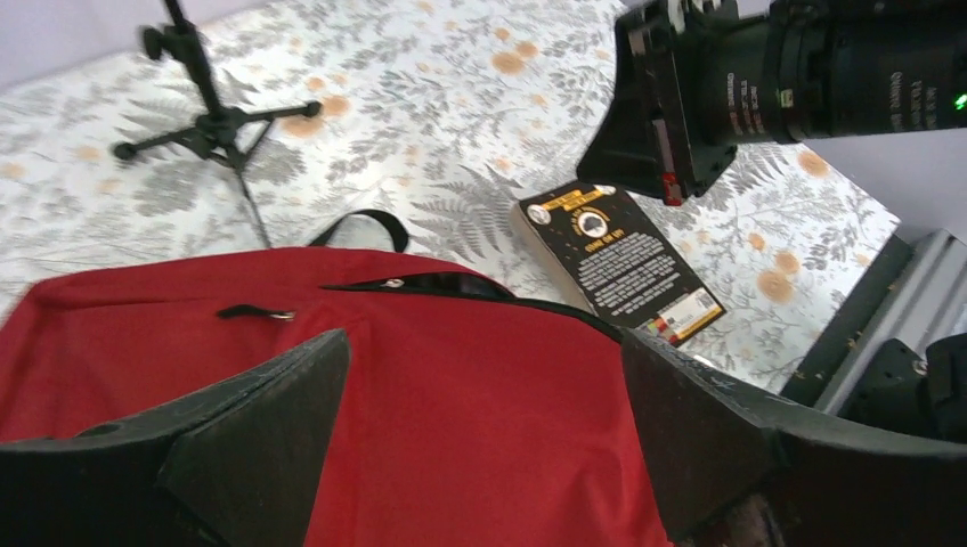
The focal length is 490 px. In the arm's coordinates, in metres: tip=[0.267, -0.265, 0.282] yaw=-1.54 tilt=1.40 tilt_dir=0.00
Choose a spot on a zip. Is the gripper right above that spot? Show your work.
Zip: pixel (438, 285)
Where the gripper would land: (431, 450)
Error right in the picture: about -0.002 m
Error up in the picture: about 0.112 m
Picture right, in the arm's axes = (cos(yaw), sin(yaw)) = (cos(-1.54), sin(-1.54)) = (0.031, -1.000)
Picture up, in the arm's axes = (-sin(yaw), cos(yaw)) = (1.000, 0.031)
Move = error right * picture right + error up * picture up = -0.002 * (0.031, -1.000) + 0.112 * (1.000, 0.031) = (0.112, 0.005) m
Goal = tip + move = (0.267, -0.265) + (0.112, 0.005) = (0.379, -0.260) m
Distance to move = sqrt(0.112^2 + 0.005^2) = 0.112 m
Lined up (within 0.02 m)? 0.112 >= 0.02, so no
